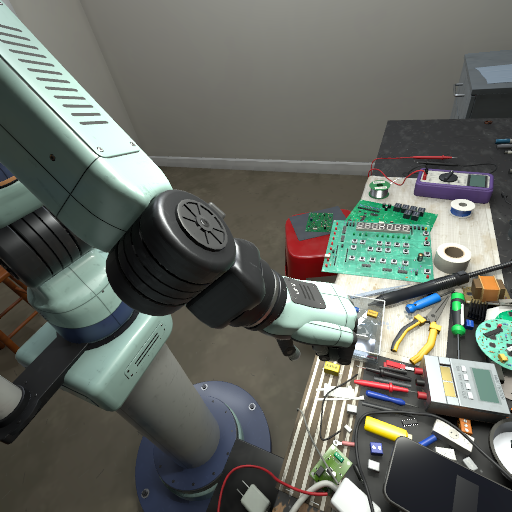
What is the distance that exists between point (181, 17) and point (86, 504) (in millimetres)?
2690

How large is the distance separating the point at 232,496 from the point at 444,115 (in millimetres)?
2217

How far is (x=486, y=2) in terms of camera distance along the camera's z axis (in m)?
1.496

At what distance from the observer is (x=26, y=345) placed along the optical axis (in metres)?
0.559

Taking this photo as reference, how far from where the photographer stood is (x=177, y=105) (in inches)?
100.72

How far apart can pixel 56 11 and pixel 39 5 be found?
0.118 meters

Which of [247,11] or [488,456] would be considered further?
[247,11]

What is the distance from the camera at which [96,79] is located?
2501 mm

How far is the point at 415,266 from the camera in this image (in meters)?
0.654

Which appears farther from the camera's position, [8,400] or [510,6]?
[510,6]

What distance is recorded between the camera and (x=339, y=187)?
2.247 m

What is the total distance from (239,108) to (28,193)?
2246 millimetres

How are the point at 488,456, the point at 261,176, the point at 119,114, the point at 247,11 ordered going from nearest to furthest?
the point at 488,456, the point at 247,11, the point at 261,176, the point at 119,114

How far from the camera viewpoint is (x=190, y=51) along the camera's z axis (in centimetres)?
221.7

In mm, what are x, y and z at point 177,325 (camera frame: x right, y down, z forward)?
(-397, 351, 1543)

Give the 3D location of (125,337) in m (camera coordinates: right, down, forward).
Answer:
(-0.229, 0.143, 0.536)

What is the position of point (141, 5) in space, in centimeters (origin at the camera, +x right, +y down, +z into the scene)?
(-80.2, -175.4, 213.7)

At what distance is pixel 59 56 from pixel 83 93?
2740 mm

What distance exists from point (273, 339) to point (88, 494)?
86.4 centimetres

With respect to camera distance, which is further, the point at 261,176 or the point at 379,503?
the point at 261,176

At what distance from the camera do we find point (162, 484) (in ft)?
3.297

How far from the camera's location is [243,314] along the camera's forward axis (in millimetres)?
245

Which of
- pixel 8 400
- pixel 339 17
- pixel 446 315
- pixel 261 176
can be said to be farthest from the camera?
pixel 261 176
